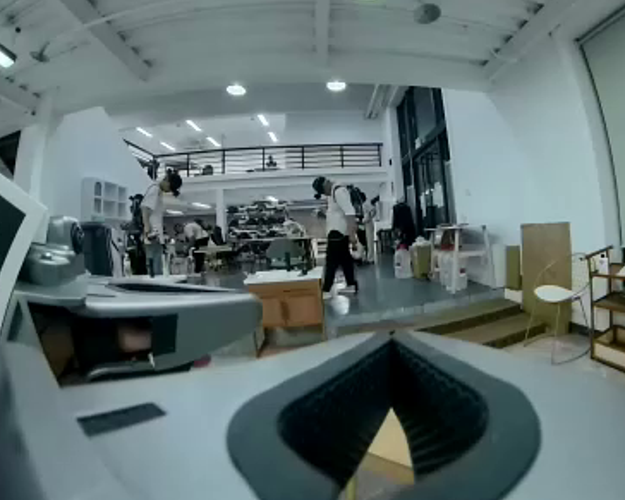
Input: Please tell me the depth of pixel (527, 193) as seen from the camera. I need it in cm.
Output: about 190.2 centimeters
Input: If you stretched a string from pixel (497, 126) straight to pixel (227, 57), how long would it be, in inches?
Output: about 119.3 inches
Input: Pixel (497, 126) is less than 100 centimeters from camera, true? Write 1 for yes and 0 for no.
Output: 0
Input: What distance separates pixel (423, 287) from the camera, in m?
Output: about 3.083 meters
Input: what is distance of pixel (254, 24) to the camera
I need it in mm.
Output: about 1749 millimeters
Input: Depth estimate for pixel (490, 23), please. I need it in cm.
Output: about 138.7 centimeters
